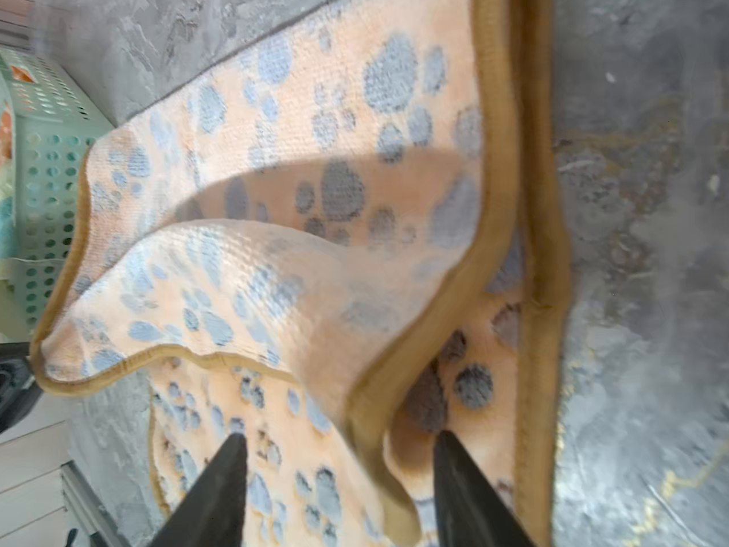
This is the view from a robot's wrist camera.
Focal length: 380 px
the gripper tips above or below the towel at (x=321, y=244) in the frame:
below
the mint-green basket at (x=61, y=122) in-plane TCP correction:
244mm left, then 16mm up
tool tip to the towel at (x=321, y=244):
78mm
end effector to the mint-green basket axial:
292mm
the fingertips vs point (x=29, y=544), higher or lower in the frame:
higher
